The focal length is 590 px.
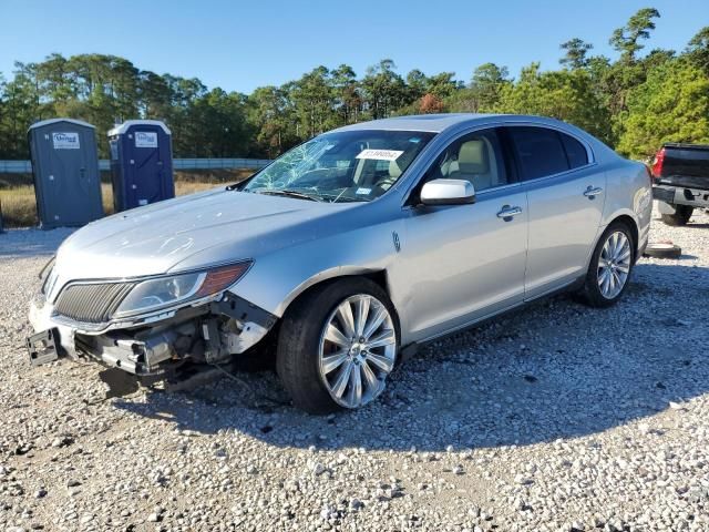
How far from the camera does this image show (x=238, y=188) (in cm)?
460

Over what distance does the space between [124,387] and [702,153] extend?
31.0ft

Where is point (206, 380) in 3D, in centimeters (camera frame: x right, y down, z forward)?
(-78, 60, 309)

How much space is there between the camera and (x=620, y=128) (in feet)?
136

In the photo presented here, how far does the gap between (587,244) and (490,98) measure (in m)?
61.5

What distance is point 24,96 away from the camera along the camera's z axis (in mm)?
68250

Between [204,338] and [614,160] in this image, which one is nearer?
[204,338]

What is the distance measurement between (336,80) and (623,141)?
173 ft

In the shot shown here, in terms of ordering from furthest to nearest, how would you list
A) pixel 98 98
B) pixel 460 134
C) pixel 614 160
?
pixel 98 98 > pixel 614 160 > pixel 460 134

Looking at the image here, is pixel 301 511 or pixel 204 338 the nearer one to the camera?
pixel 301 511

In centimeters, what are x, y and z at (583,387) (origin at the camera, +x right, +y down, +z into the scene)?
(147, 78, 379)

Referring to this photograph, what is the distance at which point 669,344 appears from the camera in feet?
14.9

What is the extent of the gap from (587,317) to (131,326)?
3864 millimetres

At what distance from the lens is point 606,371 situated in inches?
159

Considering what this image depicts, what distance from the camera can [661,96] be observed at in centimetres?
2944

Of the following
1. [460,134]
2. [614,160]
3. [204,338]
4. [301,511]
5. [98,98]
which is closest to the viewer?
[301,511]

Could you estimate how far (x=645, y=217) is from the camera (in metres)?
5.60

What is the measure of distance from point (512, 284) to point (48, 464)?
3099mm

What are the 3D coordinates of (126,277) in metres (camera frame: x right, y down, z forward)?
(-1.16, 0.06, 3.00)

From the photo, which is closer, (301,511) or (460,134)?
(301,511)

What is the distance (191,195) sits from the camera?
4543mm

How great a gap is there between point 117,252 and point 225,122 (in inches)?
2953

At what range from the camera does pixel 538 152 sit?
15.2ft
